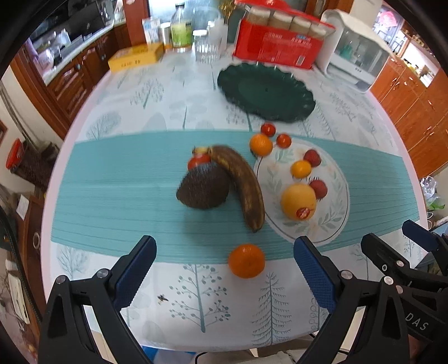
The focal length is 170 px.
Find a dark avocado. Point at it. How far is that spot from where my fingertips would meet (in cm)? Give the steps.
Where the fingertips would meet: at (222, 234), depth ≈ 13.1 cm
Dark avocado: at (204, 187), depth ≈ 20.7 cm
Ahead = object depth - fingertip depth = 20.7 - 13.1 = 7.6 cm
Right of the fingertips ≈ -2.2 cm
Down from the fingertips ≈ -3.7 cm
Distance = sqrt(ahead^2 + right^2 + down^2) = sqrt(7.6^2 + (-2.2)^2 + (-3.7)^2) = 8.7 cm
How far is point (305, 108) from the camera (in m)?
0.333
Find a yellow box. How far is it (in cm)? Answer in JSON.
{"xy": [142, 55], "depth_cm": 37.7}
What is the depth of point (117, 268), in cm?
7.1
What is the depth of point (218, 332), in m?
0.184
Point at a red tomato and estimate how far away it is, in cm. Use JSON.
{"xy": [283, 139], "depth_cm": 28.6}
